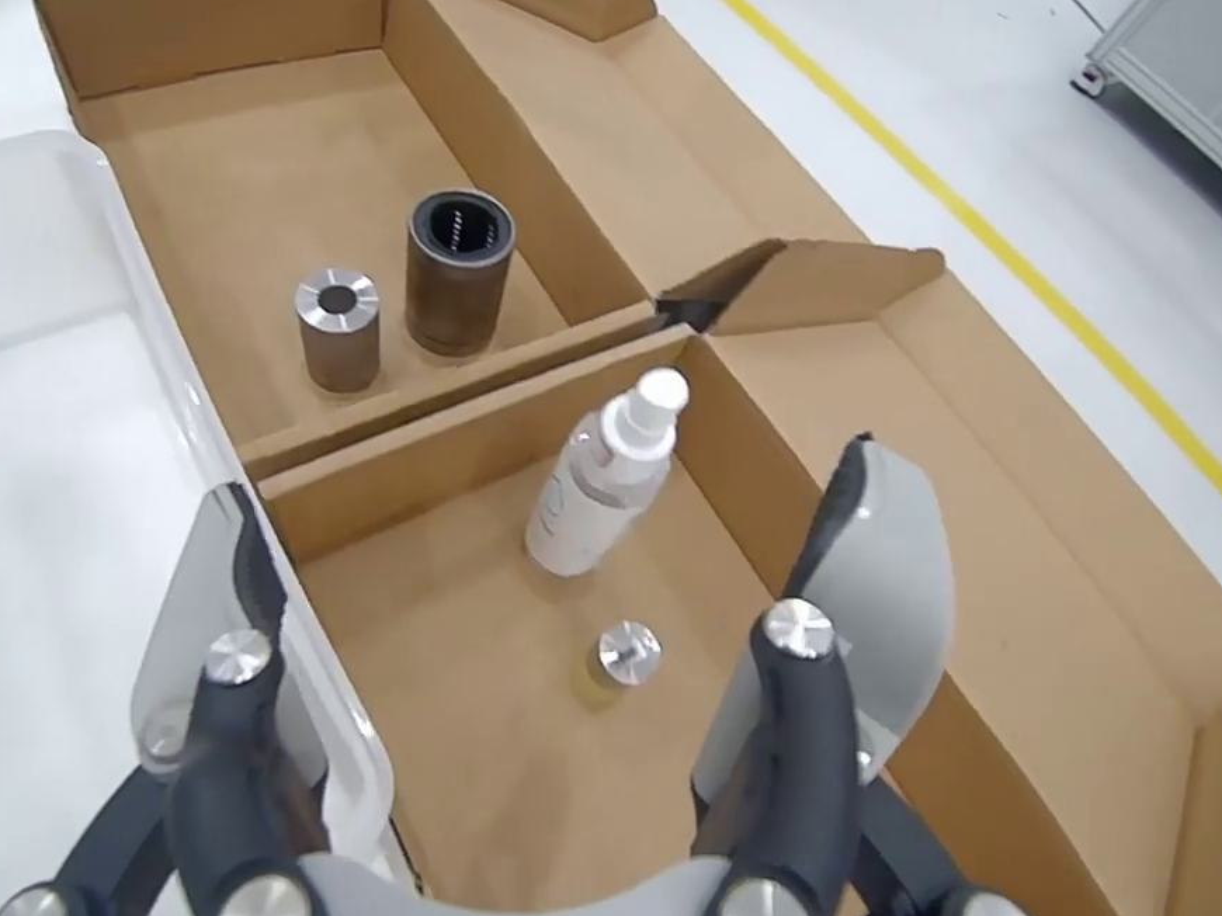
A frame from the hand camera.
### If the photo were flipped upside down, which of the upright white bottle at pixel (601, 485) or the steel plug would end up nearer the bottom edge?
The steel plug.

### Suppose someone rolled the steel plug directly at the upright white bottle at pixel (601, 485). Would it head toward the right or left of the photo?
Right.

### If the steel plug were stacked directly on top of the upright white bottle at pixel (601, 485), which way would the steel plug have to shift sideways in the image: left or right?
Right.

